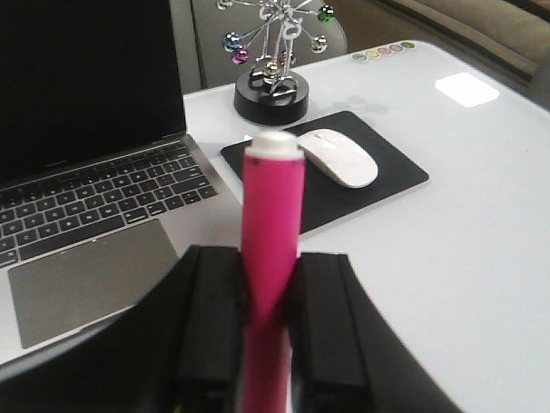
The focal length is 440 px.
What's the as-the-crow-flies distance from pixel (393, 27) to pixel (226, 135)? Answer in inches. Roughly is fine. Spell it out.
thirty-seven inches
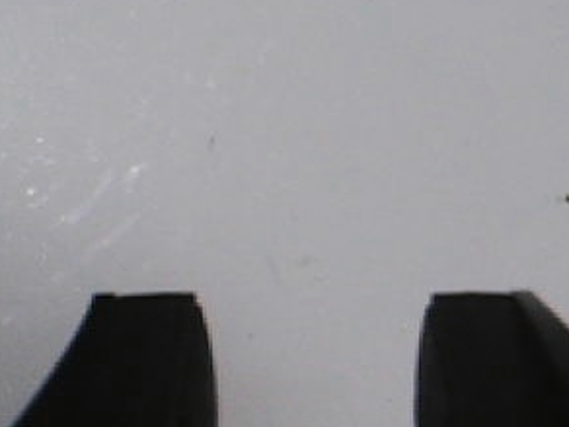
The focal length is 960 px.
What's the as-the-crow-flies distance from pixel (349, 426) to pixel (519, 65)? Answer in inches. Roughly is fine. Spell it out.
seven inches
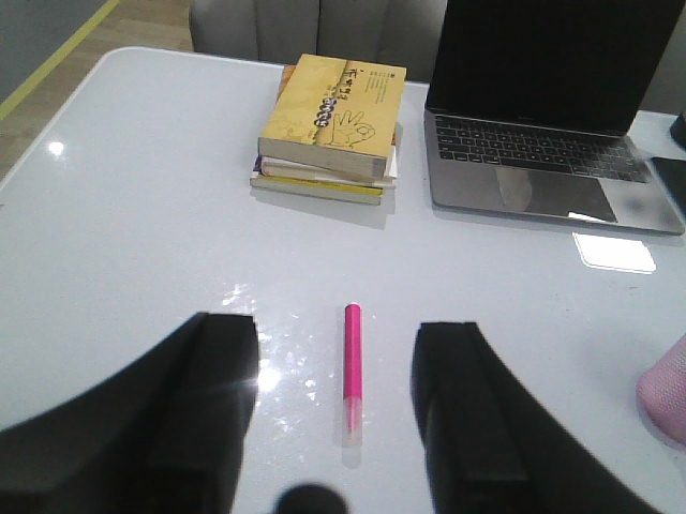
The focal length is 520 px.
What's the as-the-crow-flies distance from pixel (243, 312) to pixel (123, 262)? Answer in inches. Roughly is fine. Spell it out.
five inches
